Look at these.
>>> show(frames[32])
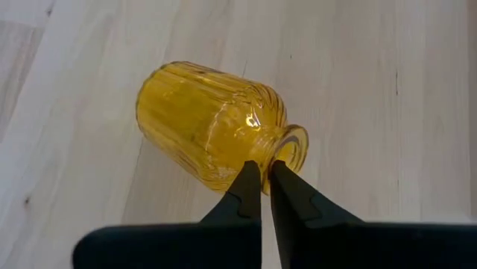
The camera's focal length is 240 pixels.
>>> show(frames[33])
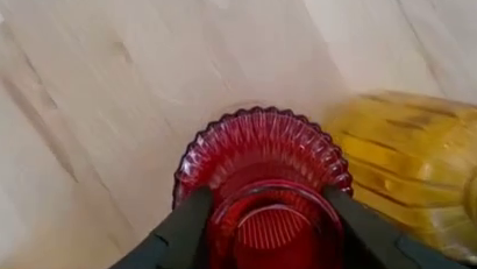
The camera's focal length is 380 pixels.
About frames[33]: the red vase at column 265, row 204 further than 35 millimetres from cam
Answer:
yes
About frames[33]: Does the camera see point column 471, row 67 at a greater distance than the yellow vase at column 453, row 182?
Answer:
yes
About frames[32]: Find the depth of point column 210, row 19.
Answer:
207 millimetres
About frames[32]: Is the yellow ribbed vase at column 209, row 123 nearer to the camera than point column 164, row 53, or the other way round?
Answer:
the yellow ribbed vase at column 209, row 123
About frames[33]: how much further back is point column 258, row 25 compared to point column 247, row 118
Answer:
89 millimetres
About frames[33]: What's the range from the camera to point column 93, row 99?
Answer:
197 millimetres
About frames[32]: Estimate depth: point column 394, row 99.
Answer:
216 millimetres
